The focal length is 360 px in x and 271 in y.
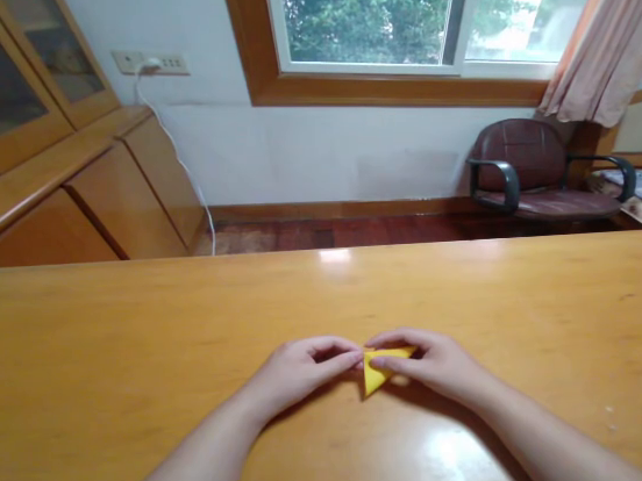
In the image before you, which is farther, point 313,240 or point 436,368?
point 313,240

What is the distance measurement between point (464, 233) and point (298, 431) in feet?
5.529

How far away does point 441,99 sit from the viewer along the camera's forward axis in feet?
5.268

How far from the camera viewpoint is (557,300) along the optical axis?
485 mm

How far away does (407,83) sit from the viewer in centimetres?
155.8

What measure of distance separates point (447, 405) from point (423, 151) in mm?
1704

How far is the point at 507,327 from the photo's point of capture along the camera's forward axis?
45.5cm

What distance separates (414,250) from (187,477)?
0.495 m

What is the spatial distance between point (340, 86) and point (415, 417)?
163.6 centimetres

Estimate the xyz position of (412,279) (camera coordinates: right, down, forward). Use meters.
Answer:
(0.147, 0.084, 0.562)

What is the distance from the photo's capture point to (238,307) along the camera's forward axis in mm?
540

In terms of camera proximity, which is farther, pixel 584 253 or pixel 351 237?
pixel 351 237

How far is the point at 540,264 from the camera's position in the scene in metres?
0.562

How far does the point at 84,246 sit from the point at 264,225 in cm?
105.4

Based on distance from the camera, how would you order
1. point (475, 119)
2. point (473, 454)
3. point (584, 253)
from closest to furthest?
point (473, 454)
point (584, 253)
point (475, 119)

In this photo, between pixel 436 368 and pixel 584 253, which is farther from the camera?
pixel 584 253

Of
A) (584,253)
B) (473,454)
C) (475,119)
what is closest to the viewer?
(473,454)

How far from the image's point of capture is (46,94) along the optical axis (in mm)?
1213

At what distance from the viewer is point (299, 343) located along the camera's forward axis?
37.8 centimetres

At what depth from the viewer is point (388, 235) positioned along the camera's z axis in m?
1.882

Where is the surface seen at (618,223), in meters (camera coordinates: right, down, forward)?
(1.255, -0.102, 1.354)

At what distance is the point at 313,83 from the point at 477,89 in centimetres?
69.3

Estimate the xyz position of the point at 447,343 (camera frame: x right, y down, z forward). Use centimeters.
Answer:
(13.2, 14.5, 35.4)
